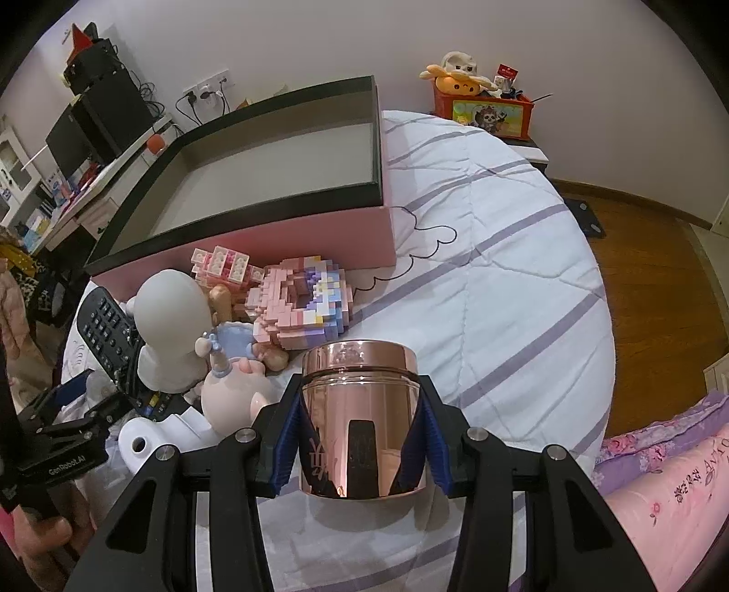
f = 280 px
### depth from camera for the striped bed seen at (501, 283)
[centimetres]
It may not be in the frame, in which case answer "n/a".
14.5 centimetres

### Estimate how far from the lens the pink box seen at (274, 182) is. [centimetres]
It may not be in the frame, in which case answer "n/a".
23.5 centimetres

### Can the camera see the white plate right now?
no

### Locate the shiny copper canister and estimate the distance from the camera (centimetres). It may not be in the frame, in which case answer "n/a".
(362, 417), 8.0 centimetres

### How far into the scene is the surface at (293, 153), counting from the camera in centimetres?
25.9 centimetres

